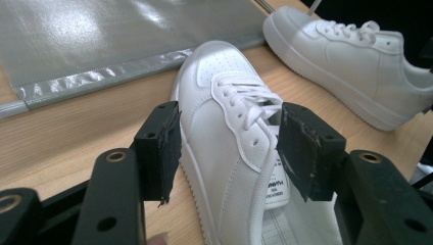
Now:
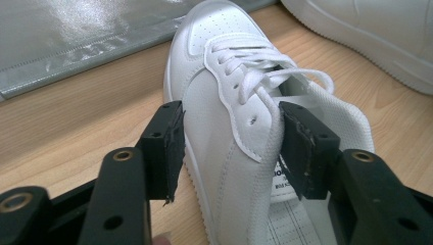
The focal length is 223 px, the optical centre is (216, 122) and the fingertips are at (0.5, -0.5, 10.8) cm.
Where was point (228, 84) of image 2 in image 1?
[233, 113]
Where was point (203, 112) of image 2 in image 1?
[211, 134]
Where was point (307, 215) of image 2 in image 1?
[288, 223]
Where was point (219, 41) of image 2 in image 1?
[223, 77]
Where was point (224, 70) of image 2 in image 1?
[229, 102]
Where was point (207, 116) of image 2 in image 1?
[214, 137]
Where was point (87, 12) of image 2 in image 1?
[103, 38]
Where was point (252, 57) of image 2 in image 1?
[250, 93]
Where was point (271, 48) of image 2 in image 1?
[263, 86]
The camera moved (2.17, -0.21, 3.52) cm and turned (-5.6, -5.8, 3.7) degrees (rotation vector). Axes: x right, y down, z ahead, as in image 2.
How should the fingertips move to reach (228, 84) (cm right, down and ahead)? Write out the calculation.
Match in image 1: (233, 113)
Lens distortion: small
Without the rotation = (233, 113) rotated by (5.6, 5.8, -3.7) degrees = (255, 89)
Parallax in x = 255 - 228 = 27 px
Pixels from centre = 255 - 216 = 39 px
Depth = (focal length × move right - pixels from centre × move ahead) / parallax = (223 × 2.17 - 39 × 3.52) / 27 = (483.91 - 137.28) / 27 = 346.63 / 27 = 12.8 cm
Right of the camera = (x - centre x) × depth / focal length = (228 - 216) × 12.8 / 223 = 0.7 cm
Down from the camera = (y - centre y) × depth / focal length = (84 - 122) × 12.8 / 223 = -2.2 cm
Offset = (right, down, depth) - fingertips = (0.7, -2.2, 12.8) - (0.5, -0.5, 10.8) = (0.2, -1.7, 2.0) cm
Would closing now pinch that exact spot? no
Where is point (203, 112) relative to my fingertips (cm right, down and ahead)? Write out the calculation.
Match in image 1: (211, 134)
Lens distortion: small
Without the rotation = (211, 134) rotated by (5.6, 5.8, -3.7) degrees = (234, 112)
Parallax in x = 234 - 203 = 31 px
Pixels from centre = 234 - 216 = 18 px
Depth = (focal length × move right - pixels from centre × move ahead) / parallax = (223 × 2.17 - 18 × 3.52) / 31 = (483.91 - 63.36) / 31 = 420.55 / 31 = 13.6 cm
Right of the camera = (x - centre x) × depth / focal length = (203 - 216) × 13.6 / 223 = -0.8 cm
Down from the camera = (y - centre y) × depth / focal length = (112 - 122) × 13.6 / 223 = -0.6 cm
Offset = (right, down, depth) - fingertips = (-0.8, -0.6, 13.6) - (0.5, -0.5, 10.8) = (-1.3, -0.1, 2.8) cm
Would closing now pinch that exact spot? no
